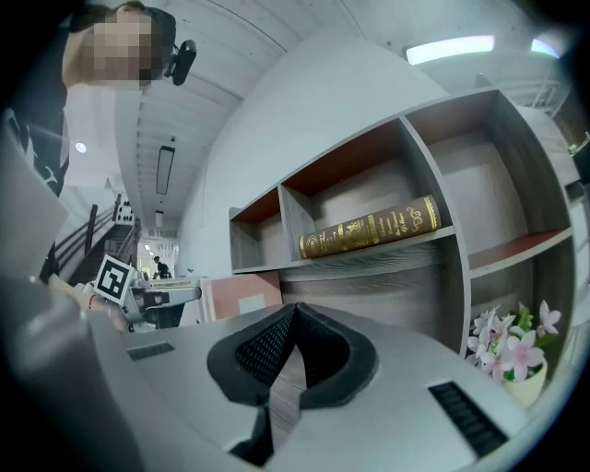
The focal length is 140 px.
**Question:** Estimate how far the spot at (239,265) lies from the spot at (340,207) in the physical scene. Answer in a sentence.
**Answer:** Taking depth into account, the spot at (340,207) and the spot at (239,265) are 0.427 metres apart.

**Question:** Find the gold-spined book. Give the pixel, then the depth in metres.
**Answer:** (370,229), 0.179 metres

